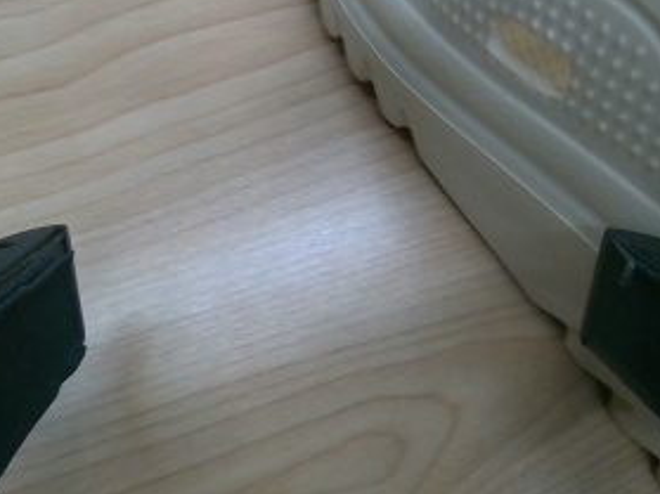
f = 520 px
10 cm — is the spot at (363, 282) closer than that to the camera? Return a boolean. False
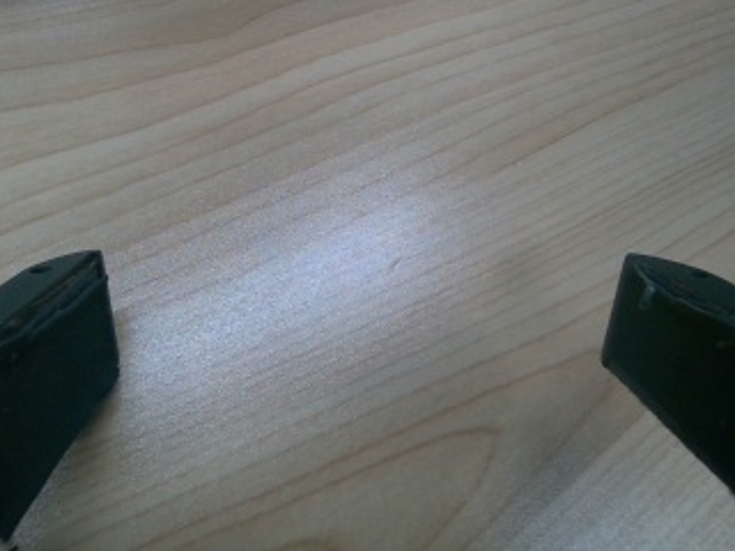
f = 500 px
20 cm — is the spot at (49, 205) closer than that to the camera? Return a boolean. True
